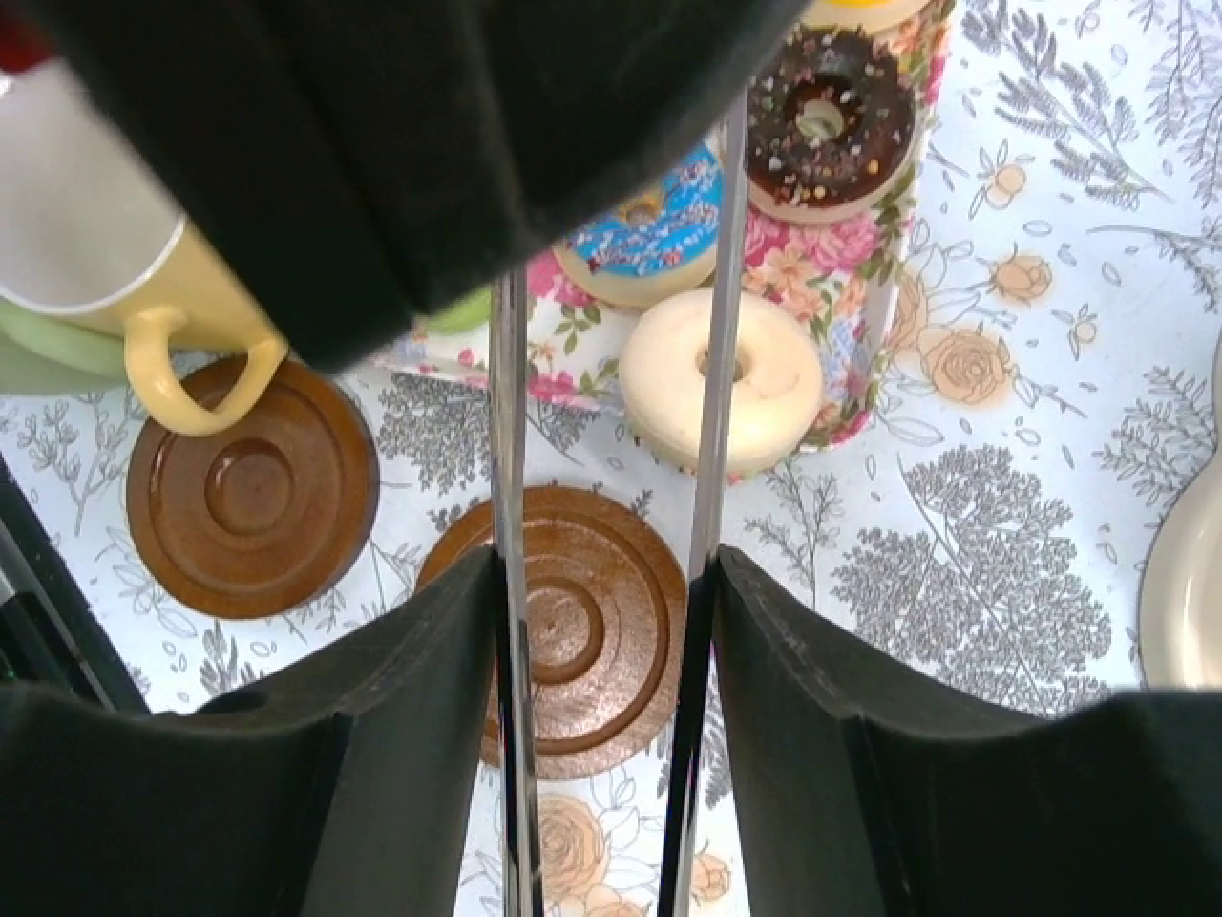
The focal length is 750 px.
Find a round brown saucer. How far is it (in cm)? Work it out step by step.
Location: (249, 516)
Opposite edges: (138, 549), (373, 448)
Size in the image = √((373 − 138)² + (549 − 448)²) = 256 px
Real size ≈ 11.0 cm
Depth = focal length × real size / size in the image = 750 × 11.0 / 256 = 32.2 cm
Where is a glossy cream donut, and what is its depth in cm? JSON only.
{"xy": [778, 373], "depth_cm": 24.5}
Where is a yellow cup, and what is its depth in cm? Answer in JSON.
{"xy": [100, 249], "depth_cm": 26.6}
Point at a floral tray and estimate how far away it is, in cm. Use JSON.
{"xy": [833, 272], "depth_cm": 28.6}
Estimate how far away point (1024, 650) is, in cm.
26.6
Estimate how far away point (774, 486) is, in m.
0.285
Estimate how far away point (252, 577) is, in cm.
30.4
